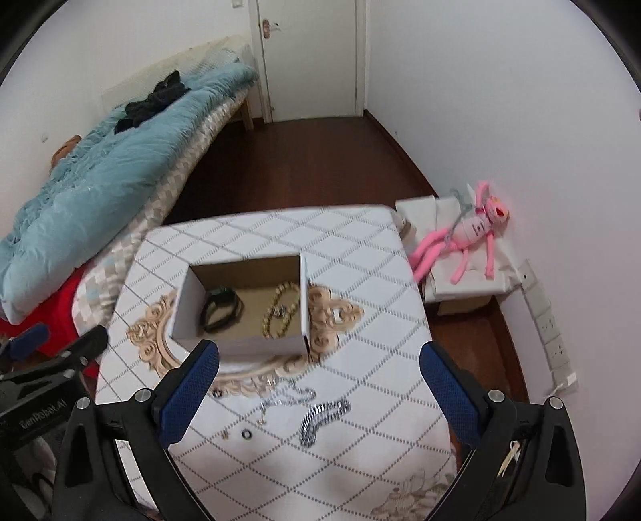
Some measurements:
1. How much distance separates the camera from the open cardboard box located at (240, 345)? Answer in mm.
It's 282 millimetres away.
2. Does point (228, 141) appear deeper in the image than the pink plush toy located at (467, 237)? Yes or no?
yes
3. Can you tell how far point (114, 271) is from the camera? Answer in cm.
41.9 centimetres.
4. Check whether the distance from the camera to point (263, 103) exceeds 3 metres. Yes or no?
no
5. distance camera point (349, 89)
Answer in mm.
I'd say 1742 millimetres.
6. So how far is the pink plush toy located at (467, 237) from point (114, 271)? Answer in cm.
roughly 99.5 centimetres
